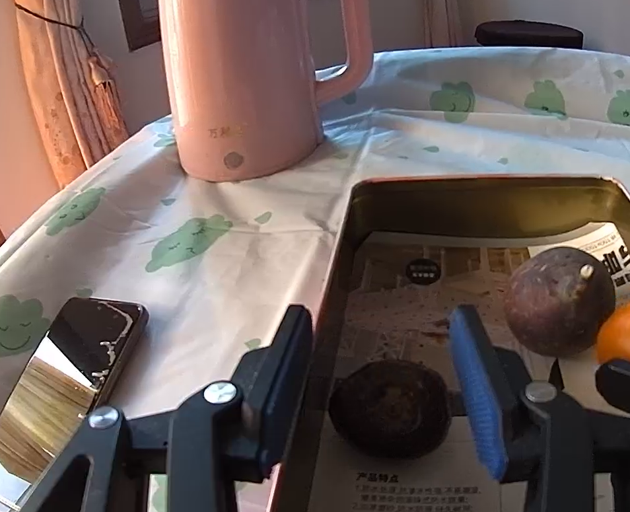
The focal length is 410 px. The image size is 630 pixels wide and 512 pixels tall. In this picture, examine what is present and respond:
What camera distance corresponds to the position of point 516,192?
0.638 ft

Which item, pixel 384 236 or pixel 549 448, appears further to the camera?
pixel 384 236

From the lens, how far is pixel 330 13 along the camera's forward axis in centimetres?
140.4

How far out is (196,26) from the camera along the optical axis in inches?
10.43

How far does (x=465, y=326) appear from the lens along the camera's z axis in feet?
0.337

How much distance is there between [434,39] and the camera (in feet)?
6.603

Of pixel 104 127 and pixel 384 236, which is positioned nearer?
pixel 384 236

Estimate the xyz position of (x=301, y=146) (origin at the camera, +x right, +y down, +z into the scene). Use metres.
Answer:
(-0.013, -0.095, 0.344)

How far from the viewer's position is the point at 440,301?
19.2 centimetres

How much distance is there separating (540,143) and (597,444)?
0.291 m

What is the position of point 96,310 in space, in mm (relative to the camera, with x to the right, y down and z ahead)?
(-135, 35, 220)

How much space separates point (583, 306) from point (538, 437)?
3.31 inches

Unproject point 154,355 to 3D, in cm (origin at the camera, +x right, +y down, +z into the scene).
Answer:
(-8.6, 5.3, 19.9)

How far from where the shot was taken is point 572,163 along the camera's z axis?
0.259 metres

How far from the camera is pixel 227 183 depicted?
1.096 feet

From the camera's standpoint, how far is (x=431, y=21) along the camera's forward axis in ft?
6.413

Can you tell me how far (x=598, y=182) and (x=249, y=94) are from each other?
0.258 meters

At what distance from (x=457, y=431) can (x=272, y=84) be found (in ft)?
0.917

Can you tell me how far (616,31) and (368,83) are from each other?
232.7 centimetres

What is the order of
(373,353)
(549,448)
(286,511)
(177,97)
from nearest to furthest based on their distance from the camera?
(549,448) → (286,511) → (373,353) → (177,97)

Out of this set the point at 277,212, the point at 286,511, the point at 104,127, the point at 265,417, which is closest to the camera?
the point at 265,417

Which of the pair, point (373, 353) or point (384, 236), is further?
point (384, 236)

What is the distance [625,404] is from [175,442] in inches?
4.65
